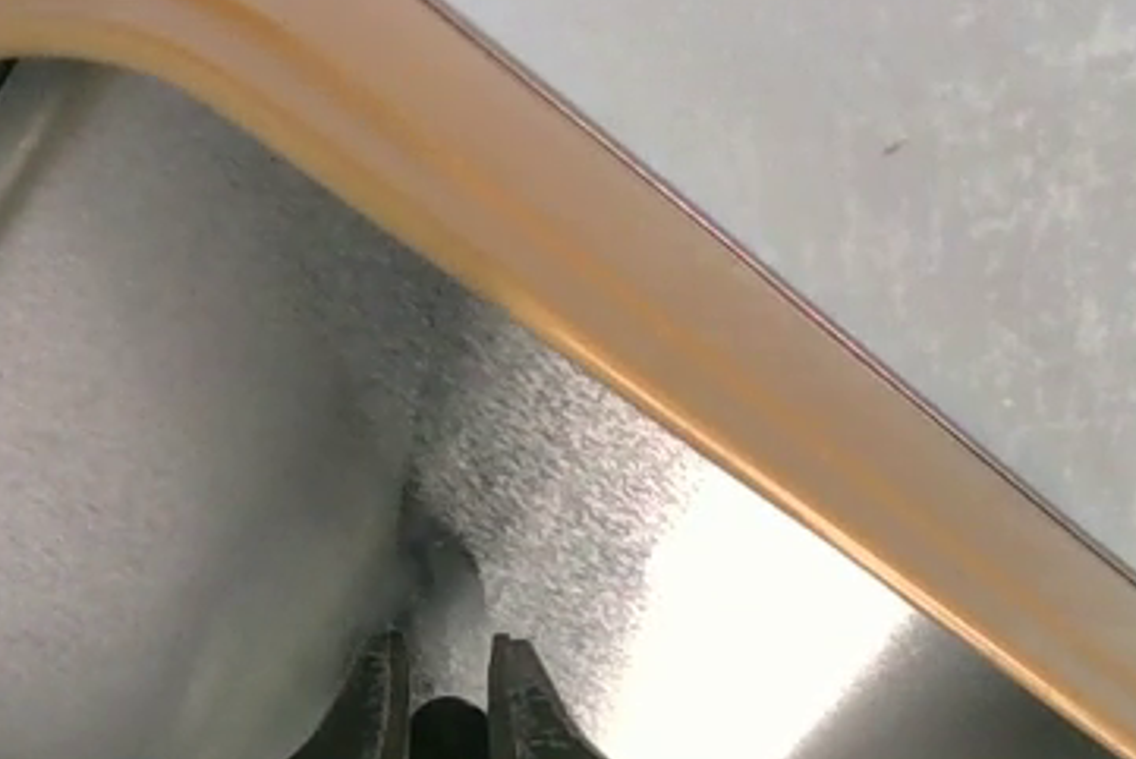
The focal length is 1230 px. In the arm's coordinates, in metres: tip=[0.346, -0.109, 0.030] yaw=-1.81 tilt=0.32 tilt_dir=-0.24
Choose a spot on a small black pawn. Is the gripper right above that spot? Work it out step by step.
Small black pawn: pixel (448, 747)
Going straight down, the gripper lands at: (455, 569)
Offset right in the picture ~ -0.001 m
Offset up in the picture ~ -0.004 m
Picture right, in the arm's axes = (cos(yaw), sin(yaw)) = (cos(-1.81), sin(-1.81)) = (-0.237, -0.972)
Picture up, in the arm's axes = (-sin(yaw), cos(yaw)) = (0.972, -0.237)
Move = offset right * picture right + offset up * picture up = -0.001 * (-0.237, -0.972) + (-0.004) * (0.972, -0.237) = (-0.004, 0.002) m
Goal = tip + move = (0.346, -0.109) + (-0.004, 0.002) = (0.342, -0.107) m
Distance to move = sqrt((-0.004)**2 + 0.002**2) = 0.004 m
Lined up (within 0.02 m)? 0.004 < 0.02, so yes
